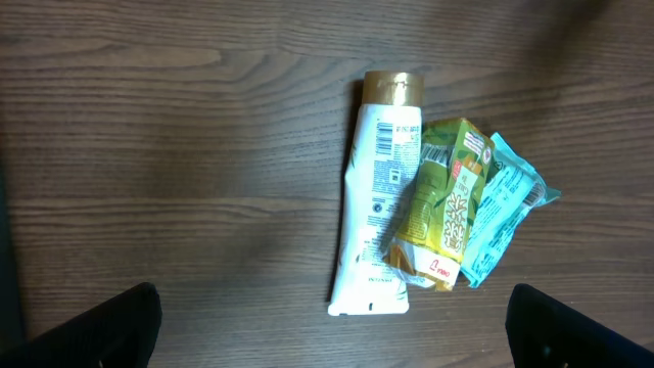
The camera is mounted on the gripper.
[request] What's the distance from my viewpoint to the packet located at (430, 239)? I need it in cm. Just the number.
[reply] 24.3
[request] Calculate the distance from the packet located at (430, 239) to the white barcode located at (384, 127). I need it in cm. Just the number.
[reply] 9.2
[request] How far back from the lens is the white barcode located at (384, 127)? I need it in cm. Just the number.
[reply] 25.7
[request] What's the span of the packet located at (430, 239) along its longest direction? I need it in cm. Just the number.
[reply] 13.3
